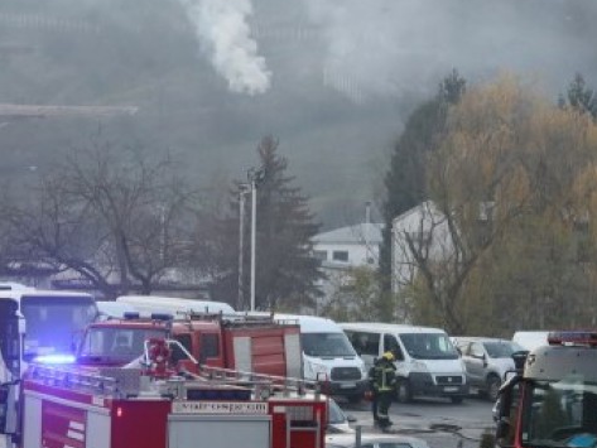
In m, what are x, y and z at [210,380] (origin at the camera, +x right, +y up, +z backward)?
(-0.89, -1.57, -16.03)

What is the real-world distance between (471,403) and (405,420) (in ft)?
23.8

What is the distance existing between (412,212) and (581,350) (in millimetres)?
62456

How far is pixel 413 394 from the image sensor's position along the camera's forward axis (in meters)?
42.5

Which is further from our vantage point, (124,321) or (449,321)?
(449,321)

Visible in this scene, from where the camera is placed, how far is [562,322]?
2288 inches

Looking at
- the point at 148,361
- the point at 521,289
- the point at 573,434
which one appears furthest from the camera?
the point at 521,289

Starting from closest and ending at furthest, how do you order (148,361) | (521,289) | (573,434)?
1. (573,434)
2. (148,361)
3. (521,289)

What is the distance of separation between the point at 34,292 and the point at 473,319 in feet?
70.2

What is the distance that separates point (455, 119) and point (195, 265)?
11.8 m

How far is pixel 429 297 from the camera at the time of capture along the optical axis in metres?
59.0

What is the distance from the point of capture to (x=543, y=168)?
200 ft

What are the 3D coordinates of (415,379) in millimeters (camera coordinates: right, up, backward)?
(3111, -4115, -42326)

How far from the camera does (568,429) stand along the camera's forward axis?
1396 centimetres

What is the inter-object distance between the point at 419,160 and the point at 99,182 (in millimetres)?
20917

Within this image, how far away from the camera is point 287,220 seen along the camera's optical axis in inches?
2933

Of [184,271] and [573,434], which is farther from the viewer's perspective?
[184,271]

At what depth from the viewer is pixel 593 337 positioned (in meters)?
14.1

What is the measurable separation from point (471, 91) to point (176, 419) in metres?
51.4

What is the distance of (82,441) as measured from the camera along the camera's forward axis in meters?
15.2

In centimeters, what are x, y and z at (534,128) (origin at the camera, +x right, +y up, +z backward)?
(909, 370, -6140)

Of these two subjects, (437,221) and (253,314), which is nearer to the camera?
(253,314)

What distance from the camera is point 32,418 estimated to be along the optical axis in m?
17.5
